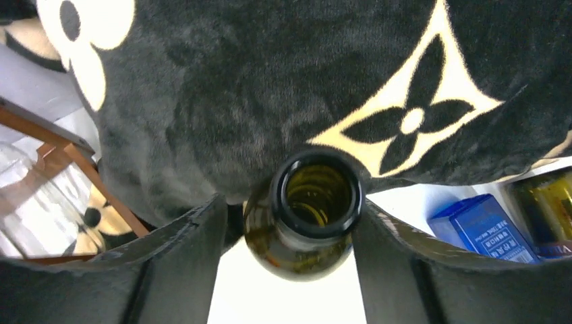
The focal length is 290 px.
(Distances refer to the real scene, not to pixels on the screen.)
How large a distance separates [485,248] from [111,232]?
1.367 ft

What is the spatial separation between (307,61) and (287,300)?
274 mm

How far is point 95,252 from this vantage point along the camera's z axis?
1.112ft

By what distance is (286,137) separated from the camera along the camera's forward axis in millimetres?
206

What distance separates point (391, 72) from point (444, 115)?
0.064 meters

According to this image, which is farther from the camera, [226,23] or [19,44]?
[19,44]

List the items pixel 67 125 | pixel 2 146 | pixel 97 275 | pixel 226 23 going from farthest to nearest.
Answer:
1. pixel 67 125
2. pixel 2 146
3. pixel 226 23
4. pixel 97 275

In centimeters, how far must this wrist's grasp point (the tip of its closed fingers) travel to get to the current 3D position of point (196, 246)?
5.9

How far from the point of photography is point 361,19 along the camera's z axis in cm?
18.2

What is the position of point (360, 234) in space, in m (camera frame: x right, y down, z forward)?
(0.030, 0.031, 0.125)

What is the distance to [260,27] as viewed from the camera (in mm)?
175

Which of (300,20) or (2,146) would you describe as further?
(2,146)

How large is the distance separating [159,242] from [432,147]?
0.757 feet

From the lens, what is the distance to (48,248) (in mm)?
342

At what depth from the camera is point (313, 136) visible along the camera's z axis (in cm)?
20.8

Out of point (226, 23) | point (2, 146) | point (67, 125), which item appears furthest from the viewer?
point (67, 125)

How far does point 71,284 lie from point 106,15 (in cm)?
19.0

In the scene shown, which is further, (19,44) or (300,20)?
(19,44)

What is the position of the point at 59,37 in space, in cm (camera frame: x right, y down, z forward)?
(-16.1, -8.7, 20.1)

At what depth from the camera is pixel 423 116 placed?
0.221 metres

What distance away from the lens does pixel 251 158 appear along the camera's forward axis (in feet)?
0.709

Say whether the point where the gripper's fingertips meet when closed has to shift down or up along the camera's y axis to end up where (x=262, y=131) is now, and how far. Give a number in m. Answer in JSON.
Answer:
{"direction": "up", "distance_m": 0.040}

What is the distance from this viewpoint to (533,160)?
11.39 inches

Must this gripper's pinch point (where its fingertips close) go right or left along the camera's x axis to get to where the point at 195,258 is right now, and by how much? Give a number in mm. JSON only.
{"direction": "left", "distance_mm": 31}

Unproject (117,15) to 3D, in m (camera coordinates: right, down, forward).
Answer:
(-0.106, -0.090, 0.177)

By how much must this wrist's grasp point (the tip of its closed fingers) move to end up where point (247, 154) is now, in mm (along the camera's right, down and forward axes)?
(-29, -24, 64)

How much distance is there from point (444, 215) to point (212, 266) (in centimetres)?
29.5
